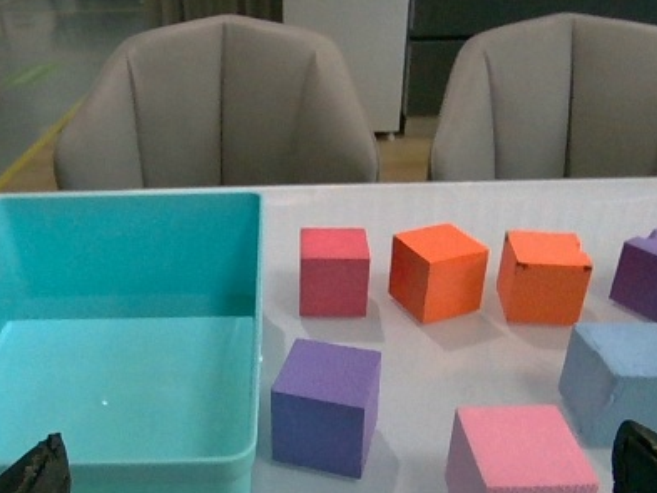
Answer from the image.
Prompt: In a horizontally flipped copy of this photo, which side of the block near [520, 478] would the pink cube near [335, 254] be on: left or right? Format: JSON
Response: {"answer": "right"}

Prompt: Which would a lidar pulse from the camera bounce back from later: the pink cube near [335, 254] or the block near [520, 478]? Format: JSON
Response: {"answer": "the pink cube"}

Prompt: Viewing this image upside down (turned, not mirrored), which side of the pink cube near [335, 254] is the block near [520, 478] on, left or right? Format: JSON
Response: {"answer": "left"}

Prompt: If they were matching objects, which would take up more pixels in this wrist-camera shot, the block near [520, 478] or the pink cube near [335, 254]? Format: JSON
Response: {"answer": "the block"}

